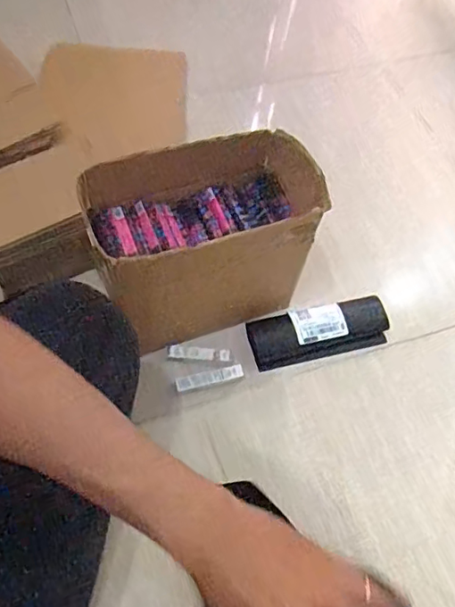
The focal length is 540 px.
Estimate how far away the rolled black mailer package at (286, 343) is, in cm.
78.4
